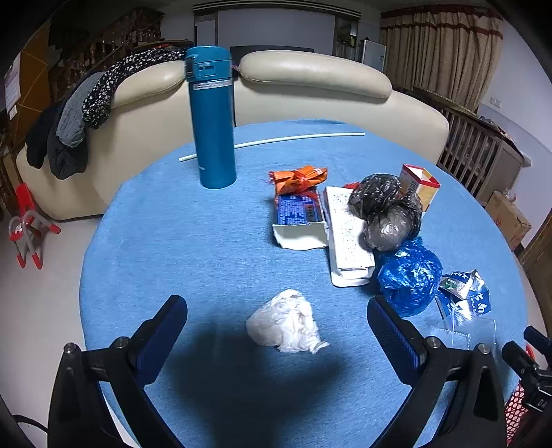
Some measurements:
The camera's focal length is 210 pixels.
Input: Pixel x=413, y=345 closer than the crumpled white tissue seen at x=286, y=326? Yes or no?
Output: Yes.
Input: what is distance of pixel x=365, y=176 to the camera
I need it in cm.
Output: 38 cm.
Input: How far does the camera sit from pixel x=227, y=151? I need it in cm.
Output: 30 cm.
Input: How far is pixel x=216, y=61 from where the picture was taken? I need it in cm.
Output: 19 cm.
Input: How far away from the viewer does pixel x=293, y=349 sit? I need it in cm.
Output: 15 cm.
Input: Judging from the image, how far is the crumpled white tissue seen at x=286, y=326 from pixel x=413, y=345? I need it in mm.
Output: 103 mm.
